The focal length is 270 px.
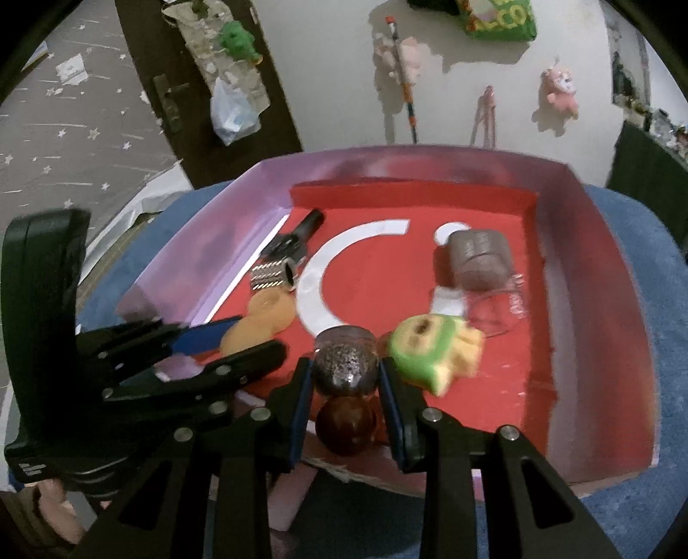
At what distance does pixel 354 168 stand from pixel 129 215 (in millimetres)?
736

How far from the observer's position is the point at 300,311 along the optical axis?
19.5cm

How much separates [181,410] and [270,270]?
0.428ft

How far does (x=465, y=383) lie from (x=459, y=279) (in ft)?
0.226

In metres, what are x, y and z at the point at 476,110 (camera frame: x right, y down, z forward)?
(0.617, -0.884, 0.889)

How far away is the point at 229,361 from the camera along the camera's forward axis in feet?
0.410

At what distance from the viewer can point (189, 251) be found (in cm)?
21.2

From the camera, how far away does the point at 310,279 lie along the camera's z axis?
21.6cm

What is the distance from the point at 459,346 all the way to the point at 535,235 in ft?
0.482

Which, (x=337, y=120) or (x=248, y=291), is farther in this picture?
(x=337, y=120)

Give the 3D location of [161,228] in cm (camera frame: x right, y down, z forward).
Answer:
(-37.0, -14.0, 42.5)

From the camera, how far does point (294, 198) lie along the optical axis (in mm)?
282

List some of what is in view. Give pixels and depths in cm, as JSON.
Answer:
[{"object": "glittery silver bottle", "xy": [345, 360], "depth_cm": 10.8}, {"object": "dark red round cap", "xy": [345, 425], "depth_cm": 9.2}]

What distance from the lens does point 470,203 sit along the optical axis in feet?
0.687

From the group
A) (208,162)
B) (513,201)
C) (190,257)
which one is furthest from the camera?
(208,162)

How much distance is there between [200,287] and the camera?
0.750 feet

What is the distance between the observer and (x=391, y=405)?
0.083m

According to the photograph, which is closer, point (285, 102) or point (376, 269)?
point (376, 269)
